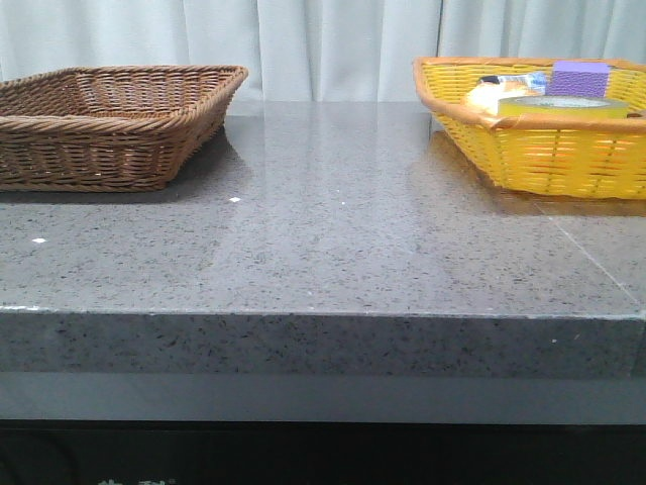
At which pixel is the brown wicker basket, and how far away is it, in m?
(74, 128), 0.351 m
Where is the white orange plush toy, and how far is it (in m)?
(483, 97), 0.582 m
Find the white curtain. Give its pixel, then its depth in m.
(289, 51), 0.799 m
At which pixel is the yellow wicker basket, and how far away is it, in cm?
(594, 156), 34.5 cm
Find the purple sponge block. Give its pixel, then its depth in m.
(564, 79), 0.591 m
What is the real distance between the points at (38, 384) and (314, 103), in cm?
66.2
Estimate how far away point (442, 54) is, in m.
0.80
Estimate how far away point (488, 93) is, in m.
0.58
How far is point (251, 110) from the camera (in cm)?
84.5
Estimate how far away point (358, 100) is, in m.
0.84
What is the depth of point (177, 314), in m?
0.25
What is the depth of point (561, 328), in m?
0.25
